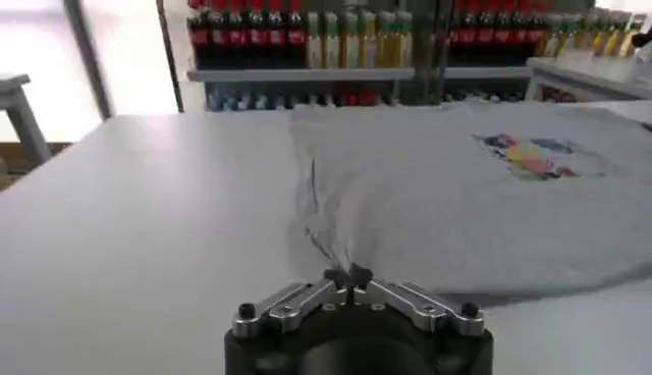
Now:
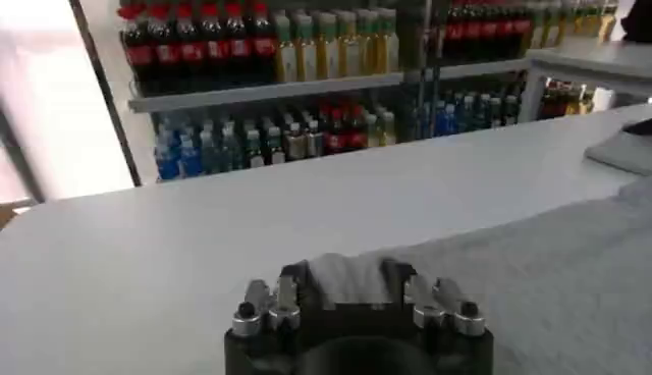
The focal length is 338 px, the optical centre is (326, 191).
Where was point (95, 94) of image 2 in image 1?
[167, 67]
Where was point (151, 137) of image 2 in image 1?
[202, 101]
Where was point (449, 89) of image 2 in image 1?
[461, 88]
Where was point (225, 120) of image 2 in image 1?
[260, 95]
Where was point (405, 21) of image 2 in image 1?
[423, 24]
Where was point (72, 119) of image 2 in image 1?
[148, 86]
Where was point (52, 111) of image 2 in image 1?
[135, 78]
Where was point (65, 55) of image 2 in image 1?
[150, 34]
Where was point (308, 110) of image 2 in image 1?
[329, 94]
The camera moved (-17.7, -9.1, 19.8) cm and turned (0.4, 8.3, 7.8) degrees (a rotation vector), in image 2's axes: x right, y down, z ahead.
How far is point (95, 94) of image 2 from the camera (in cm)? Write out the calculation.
Match in image 1: (167, 67)
Lens distortion: small
Without the rotation = (167, 67) rotated by (-0.4, -8.3, -7.8) degrees = (86, 87)
Parallax in x = 86 - 95 = -9 px, too small to triangulate
Estimated depth: about 150.7 cm
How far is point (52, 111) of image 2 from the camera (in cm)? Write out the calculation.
Match in image 1: (135, 78)
Lens distortion: small
Without the rotation = (135, 78) rotated by (-0.4, -8.3, -7.8) degrees = (49, 102)
Parallax in y = 102 - 111 = -9 px, too small to triangulate
Estimated depth: about 148.9 cm
